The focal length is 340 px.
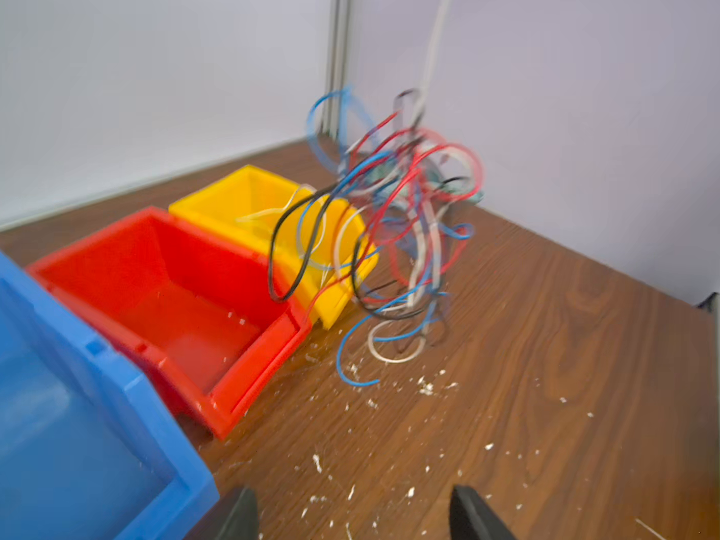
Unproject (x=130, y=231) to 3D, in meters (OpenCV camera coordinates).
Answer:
(-0.208, -0.031, 0.306)

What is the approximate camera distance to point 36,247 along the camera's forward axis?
14.73 inches

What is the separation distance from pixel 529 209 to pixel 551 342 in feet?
0.901

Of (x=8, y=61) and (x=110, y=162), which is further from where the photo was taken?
(x=110, y=162)

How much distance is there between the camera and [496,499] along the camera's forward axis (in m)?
0.245

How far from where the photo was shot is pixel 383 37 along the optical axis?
2.101ft

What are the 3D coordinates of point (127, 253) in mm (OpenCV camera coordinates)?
(-215, -13, 310)

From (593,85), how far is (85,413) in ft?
2.138

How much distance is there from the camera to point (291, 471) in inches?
9.37

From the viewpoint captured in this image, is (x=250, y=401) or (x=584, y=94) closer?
(x=250, y=401)

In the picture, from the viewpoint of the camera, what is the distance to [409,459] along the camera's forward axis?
0.845 ft

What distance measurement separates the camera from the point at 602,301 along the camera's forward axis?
0.447 m

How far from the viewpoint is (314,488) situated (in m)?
0.232

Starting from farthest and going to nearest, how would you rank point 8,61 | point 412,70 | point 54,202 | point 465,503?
point 412,70 > point 54,202 > point 8,61 > point 465,503

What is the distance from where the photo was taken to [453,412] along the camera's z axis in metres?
0.294

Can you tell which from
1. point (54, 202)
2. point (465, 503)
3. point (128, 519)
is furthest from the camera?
point (54, 202)

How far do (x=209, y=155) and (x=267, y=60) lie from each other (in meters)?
0.184

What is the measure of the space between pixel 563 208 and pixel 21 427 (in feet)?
2.208

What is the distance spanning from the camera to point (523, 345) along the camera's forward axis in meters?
0.367

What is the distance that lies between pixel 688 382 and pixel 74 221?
71.8cm

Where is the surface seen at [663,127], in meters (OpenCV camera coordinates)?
(0.375, -0.163, 0.454)

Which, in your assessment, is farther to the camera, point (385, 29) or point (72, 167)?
point (385, 29)

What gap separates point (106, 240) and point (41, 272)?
52 mm
